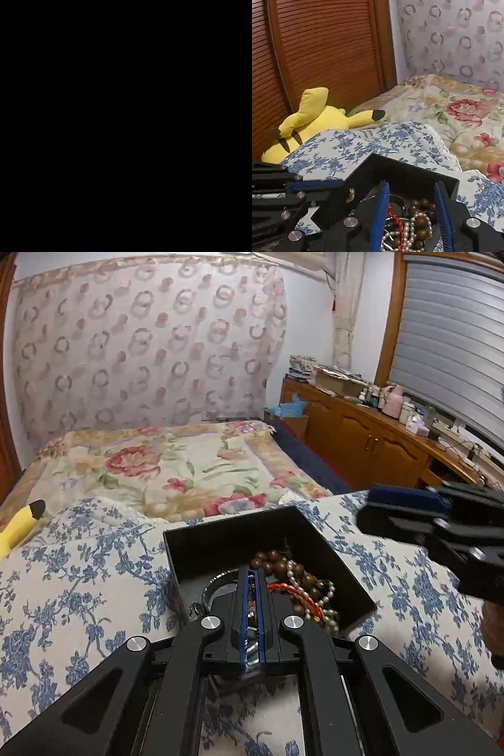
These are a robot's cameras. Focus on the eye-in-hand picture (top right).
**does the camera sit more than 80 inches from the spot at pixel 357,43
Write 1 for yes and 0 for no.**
0

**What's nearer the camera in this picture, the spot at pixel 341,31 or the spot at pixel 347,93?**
The spot at pixel 341,31

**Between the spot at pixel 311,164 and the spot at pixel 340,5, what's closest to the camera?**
The spot at pixel 311,164

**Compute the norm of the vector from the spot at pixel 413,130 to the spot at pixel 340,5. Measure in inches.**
Roughly 33.3 inches

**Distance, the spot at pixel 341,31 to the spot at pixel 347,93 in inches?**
Roughly 15.4 inches

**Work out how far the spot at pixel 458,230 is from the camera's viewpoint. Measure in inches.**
Roughly 2.6 inches

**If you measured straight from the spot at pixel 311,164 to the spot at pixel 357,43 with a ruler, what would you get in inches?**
Roughly 38.0 inches

